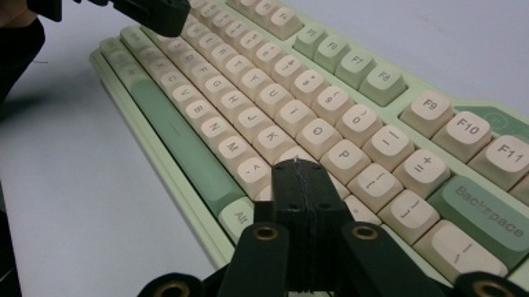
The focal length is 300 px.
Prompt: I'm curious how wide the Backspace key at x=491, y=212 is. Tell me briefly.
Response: Looks like 0.018 meters.

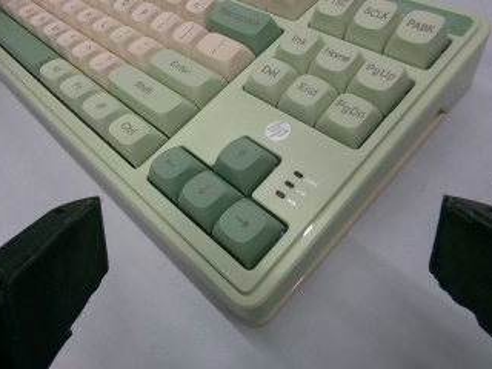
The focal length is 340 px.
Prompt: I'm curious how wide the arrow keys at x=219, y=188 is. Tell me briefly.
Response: Looks like 0.016 meters.

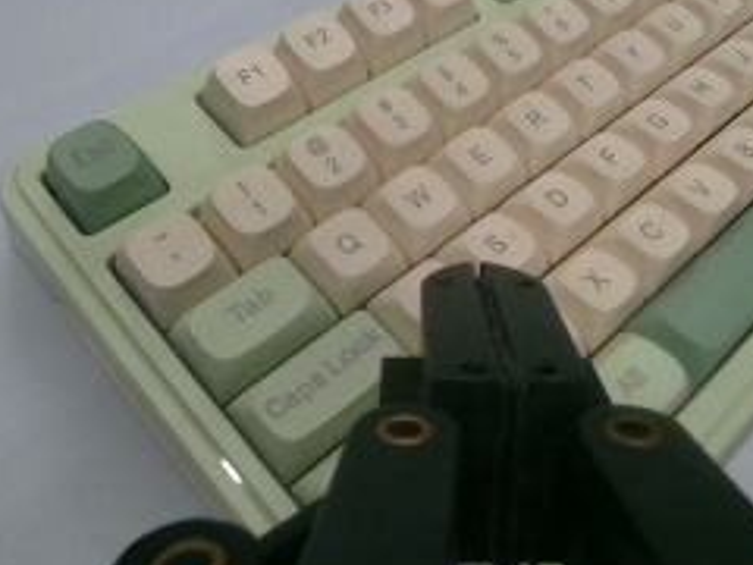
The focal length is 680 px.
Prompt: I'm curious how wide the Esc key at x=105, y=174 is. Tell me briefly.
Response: Looks like 0.019 meters.

